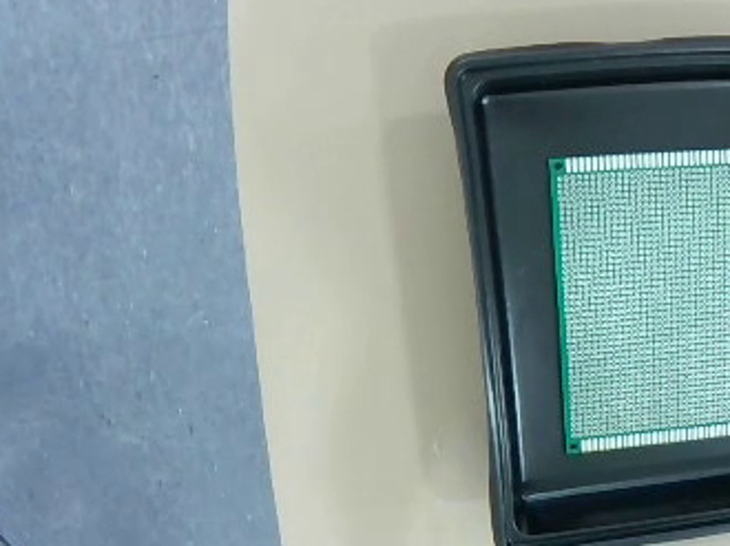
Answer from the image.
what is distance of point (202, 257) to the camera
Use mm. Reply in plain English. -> From where the picture was taken, point (202, 257) is about 1229 mm away.
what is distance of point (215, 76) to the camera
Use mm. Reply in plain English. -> From where the picture was taken, point (215, 76) is about 1170 mm away.
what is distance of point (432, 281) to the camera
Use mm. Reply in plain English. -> From where the picture was taken, point (432, 281) is about 304 mm away.
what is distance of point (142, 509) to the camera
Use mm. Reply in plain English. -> From where the picture was taken, point (142, 509) is about 1331 mm away.
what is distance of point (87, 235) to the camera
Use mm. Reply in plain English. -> From where the picture was taken, point (87, 235) is about 1241 mm away.
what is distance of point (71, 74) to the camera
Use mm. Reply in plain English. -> From where the picture was taken, point (71, 74) is about 1191 mm away.
